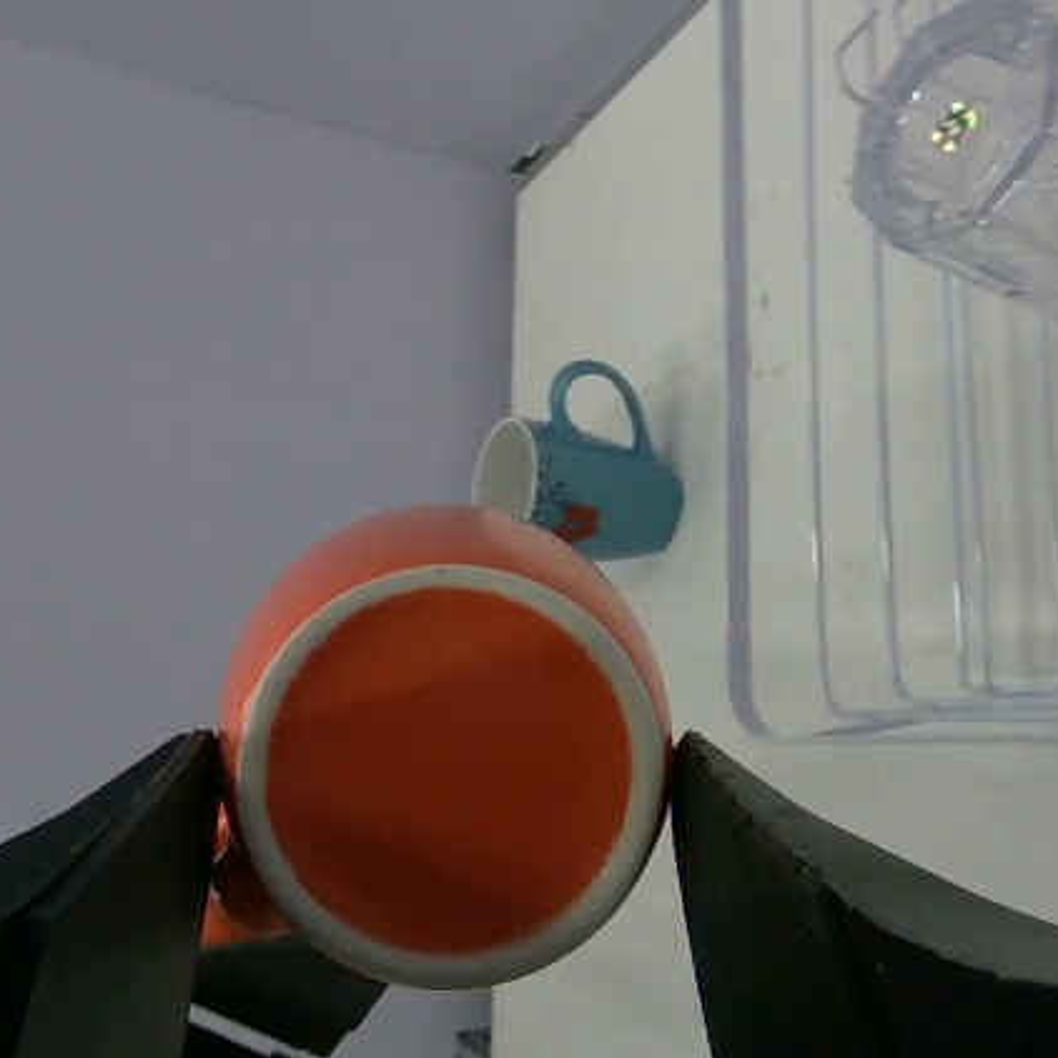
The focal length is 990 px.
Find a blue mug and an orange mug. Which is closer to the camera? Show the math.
Blue mug: at (607, 495), depth ~ 53.8 cm
Orange mug: at (445, 715), depth ~ 12.6 cm
Comparison: 12.6 < 53.8
Closer: orange mug
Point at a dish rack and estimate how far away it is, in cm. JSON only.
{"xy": [1001, 482], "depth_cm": 37.3}
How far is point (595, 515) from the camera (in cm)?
53.9
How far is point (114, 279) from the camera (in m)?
0.724
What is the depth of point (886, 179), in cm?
28.6
